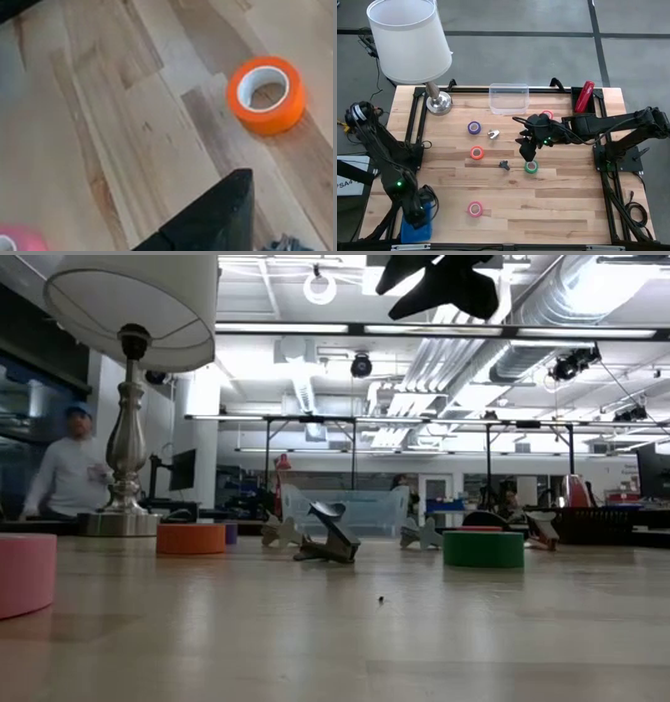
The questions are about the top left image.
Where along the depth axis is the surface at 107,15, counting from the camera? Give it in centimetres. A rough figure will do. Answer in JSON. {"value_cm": 54}
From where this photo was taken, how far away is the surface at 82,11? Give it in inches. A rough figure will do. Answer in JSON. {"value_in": 22}
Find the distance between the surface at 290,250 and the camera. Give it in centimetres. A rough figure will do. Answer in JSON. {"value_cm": 33}
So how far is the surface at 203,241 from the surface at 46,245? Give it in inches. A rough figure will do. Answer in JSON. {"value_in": 15}
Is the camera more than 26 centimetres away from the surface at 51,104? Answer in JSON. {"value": true}
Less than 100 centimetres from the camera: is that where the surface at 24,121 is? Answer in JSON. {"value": true}
